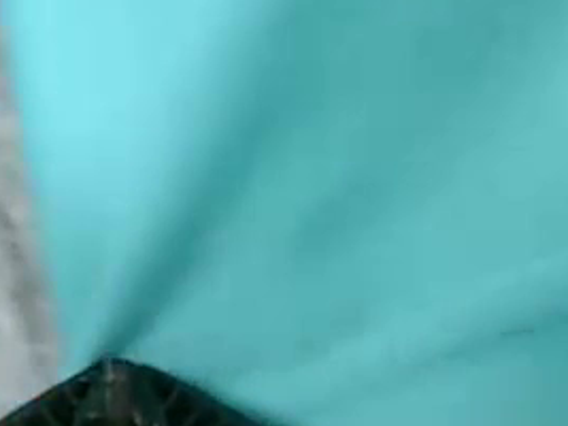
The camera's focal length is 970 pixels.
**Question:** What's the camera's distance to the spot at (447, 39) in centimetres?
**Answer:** About 12.8 cm.

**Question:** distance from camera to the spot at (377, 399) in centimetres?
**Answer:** About 12.7 cm.

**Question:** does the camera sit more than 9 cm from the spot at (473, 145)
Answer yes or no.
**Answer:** Yes.

